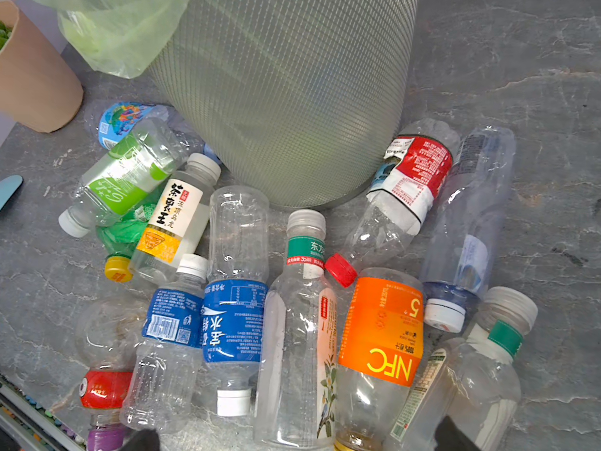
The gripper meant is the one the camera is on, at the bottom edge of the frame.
<question>How much left-right adjustment before the fingers are lined up with the orange-label bottle at x=384, y=339?
1) right 7 cm
2) left 7 cm</question>
<answer>1)</answer>
<question>How much left-right adjustment before the fingers are lined up with the blue-labelled bottle at x=471, y=206?
1) left 16 cm
2) right 16 cm</question>
<answer>2)</answer>
<question>Tool tip moves 6 cm along its heading. Still short of the orange-label bottle at x=384, y=339 afterwards?
1) No
2) Yes</question>
<answer>2)</answer>
